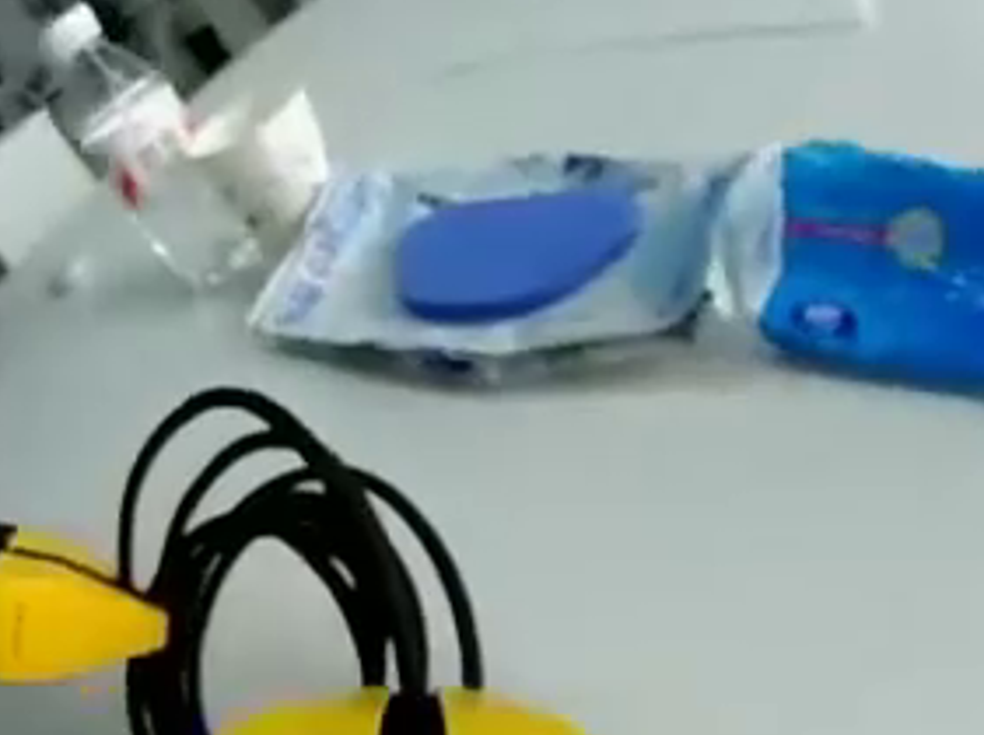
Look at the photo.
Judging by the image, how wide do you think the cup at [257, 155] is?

About 58 mm

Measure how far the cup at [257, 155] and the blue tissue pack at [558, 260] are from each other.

About 154 mm

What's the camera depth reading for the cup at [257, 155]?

About 335 mm

